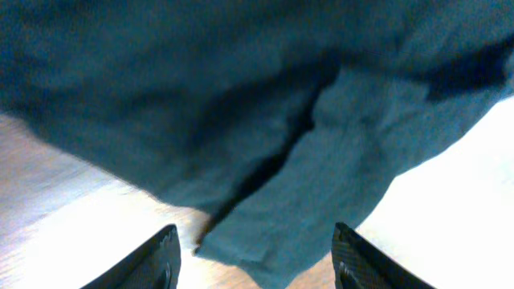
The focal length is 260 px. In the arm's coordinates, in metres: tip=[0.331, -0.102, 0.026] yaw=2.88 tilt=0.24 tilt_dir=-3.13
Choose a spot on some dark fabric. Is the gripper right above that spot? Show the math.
Dark fabric: at (259, 107)
Spot straight below the gripper: (238, 186)
Offset right in the image ~ 0.010 m
Offset up in the image ~ 0.040 m
Image right, in the arm's axes = (cos(yaw), sin(yaw)) = (cos(2.88), sin(2.88)) = (-0.966, 0.259)
Image up, in the arm's axes = (-sin(yaw), cos(yaw)) = (-0.259, -0.966)
Move = offset right * image right + offset up * image up = 0.010 * (-0.966, 0.259) + 0.040 * (-0.259, -0.966) = (-0.020, -0.036) m
New position = tip + move = (0.331, -0.102) + (-0.020, -0.036) = (0.311, -0.138) m
Length of the move = sqrt((-0.020)**2 + (-0.036)**2) = 0.041 m
Lined up (within 0.02 m)? 0.041 >= 0.02, so no
